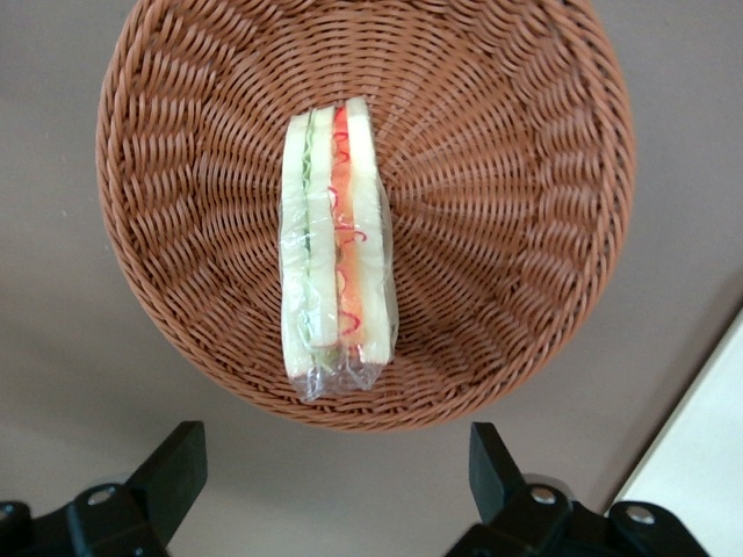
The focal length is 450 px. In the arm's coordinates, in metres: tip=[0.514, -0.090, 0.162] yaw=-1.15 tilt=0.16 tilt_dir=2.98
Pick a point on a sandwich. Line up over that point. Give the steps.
Sandwich: pixel (334, 273)
Where the gripper would land: (354, 377)
Offset right in the image ≈ -0.011 m
Offset up in the image ≈ 0.042 m
Image right, in the arm's axes = (cos(yaw), sin(yaw)) = (cos(-1.15), sin(-1.15)) = (0.408, -0.913)
Image up, in the arm's axes = (-sin(yaw), cos(yaw)) = (0.913, 0.408)
Move = offset right · image right + offset up · image up = -0.011 · (0.408, -0.913) + 0.042 · (0.913, 0.408) = (0.034, 0.027) m
Target = tip + move = (0.514, -0.090) + (0.034, 0.027) = (0.548, -0.063) m
Length of the move = √(0.034² + 0.027²) = 0.043 m
Lined up before moving (within 0.02 m)? 0.043 ≥ 0.02, so no
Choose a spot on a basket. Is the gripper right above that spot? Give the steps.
Basket: pixel (523, 232)
Where the gripper would land: (354, 377)
Offset right in the image ≈ 0.094 m
Offset up in the image ≈ 0.044 m
Image right, in the arm's axes = (cos(yaw), sin(yaw)) = (cos(-1.15), sin(-1.15)) = (0.408, -0.913)
Image up, in the arm's axes = (-sin(yaw), cos(yaw)) = (0.913, 0.408)
Move = offset right · image right + offset up · image up = 0.094 · (0.408, -0.913) + 0.044 · (0.913, 0.408) = (0.079, -0.068) m
Target = tip + move = (0.514, -0.090) + (0.079, -0.068) = (0.593, -0.158) m
Length of the move = √(0.079² + (-0.068)²) = 0.104 m
Lined up (within 0.02 m)? 0.104 ≥ 0.02, so no
